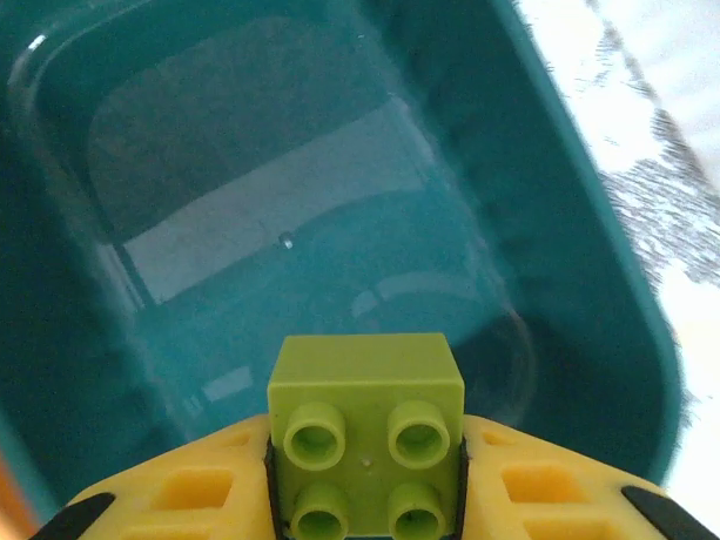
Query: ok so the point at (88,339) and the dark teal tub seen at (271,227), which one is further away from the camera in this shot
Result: dark teal tub seen at (271,227)
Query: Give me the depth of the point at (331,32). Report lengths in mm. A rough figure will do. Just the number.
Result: 176
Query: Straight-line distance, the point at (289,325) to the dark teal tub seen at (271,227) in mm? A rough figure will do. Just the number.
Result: 38
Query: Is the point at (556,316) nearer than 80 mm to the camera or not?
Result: No
